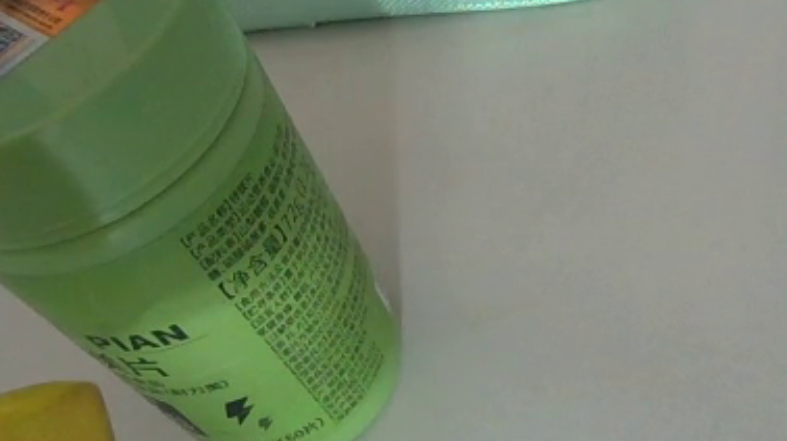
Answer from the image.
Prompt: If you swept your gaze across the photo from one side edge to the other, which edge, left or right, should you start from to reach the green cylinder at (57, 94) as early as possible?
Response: left

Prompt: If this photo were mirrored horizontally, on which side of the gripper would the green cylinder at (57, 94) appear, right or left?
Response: right

